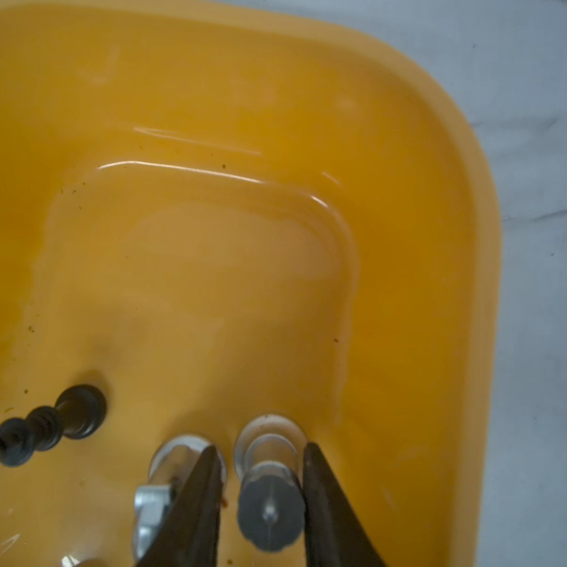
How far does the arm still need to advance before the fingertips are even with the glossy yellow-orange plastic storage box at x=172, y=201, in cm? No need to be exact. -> 8 cm in the pointing direction.
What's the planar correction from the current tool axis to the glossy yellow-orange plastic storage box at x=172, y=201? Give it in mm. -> It's 39 mm to the left and 55 mm up in the gripper's frame.
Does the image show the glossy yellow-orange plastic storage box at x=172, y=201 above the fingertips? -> Yes.
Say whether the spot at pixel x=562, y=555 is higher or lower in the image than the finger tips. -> In the image, the spot at pixel x=562, y=555 appears lower than the finger tips.
